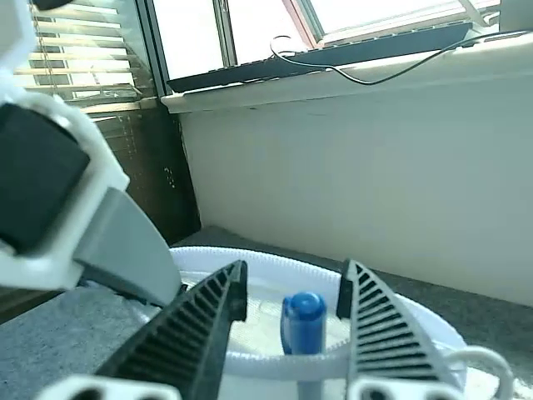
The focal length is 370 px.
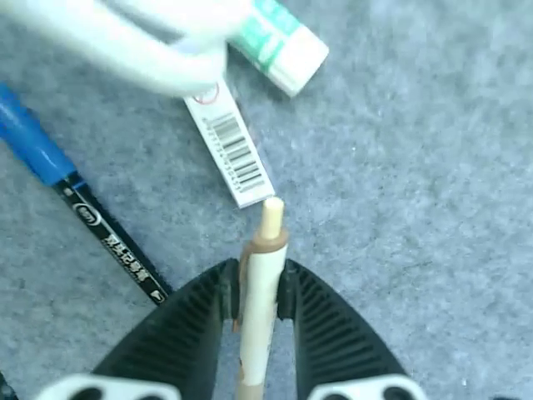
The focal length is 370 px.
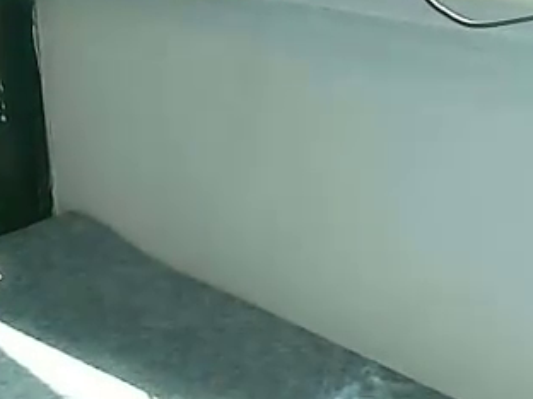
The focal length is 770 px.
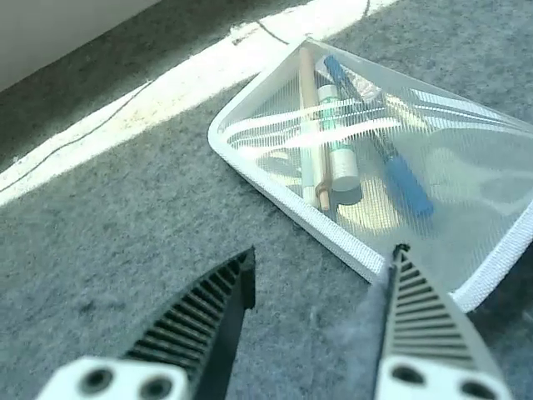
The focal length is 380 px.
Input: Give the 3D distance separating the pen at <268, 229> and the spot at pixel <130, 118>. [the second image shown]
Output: 77 millimeters
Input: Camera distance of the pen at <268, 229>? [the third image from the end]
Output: 107 millimeters
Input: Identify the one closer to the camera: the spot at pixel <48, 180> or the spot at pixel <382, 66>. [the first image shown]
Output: the spot at pixel <48, 180>
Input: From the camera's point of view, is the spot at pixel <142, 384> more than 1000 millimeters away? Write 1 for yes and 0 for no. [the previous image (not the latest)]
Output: 0
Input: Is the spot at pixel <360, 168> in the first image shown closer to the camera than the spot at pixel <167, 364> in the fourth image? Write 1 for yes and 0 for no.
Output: 0
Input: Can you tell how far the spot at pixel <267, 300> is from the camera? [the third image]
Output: 608 millimeters
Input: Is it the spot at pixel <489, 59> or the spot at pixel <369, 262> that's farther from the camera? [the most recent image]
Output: the spot at pixel <489, 59>
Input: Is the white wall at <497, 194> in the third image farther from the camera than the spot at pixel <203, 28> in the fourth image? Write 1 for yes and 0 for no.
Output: 1
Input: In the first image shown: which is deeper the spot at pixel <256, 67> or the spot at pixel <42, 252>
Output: the spot at pixel <256, 67>
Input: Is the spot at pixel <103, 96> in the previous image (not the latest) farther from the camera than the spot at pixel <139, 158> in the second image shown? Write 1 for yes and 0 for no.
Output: 1
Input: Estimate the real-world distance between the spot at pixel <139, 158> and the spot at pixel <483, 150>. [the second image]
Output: 135 millimeters
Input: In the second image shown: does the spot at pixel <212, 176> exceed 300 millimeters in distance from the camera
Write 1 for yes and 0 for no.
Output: 0
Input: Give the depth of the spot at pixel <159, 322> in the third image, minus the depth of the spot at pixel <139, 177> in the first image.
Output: -102 millimeters
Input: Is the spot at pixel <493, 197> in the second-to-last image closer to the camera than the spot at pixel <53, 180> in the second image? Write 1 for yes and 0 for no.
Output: 0
